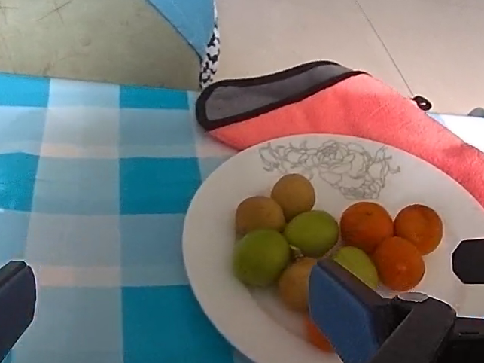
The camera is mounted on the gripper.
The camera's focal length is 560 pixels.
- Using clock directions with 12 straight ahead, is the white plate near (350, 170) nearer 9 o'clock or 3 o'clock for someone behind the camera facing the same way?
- 3 o'clock
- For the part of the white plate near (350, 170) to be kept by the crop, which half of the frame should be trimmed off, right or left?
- left
